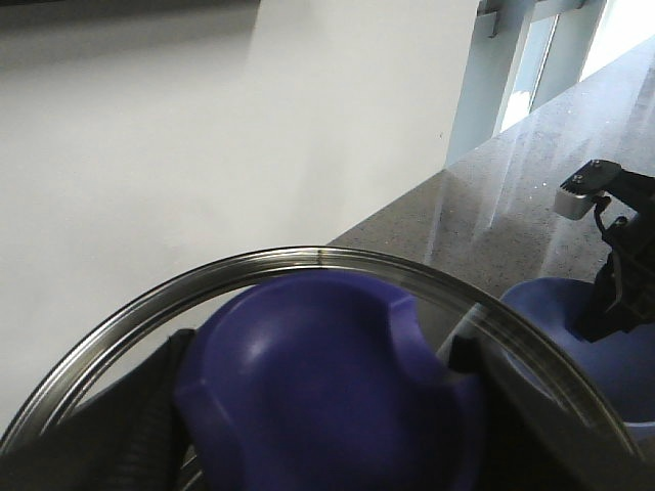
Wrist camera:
[INFO] lens-to-pixel x=597, y=207 distance: 43.9 centimetres
[INFO] range to pixel x=341, y=188: 57.3 centimetres
[INFO] sensor-to-pixel x=621, y=89 distance: 116.5 centimetres
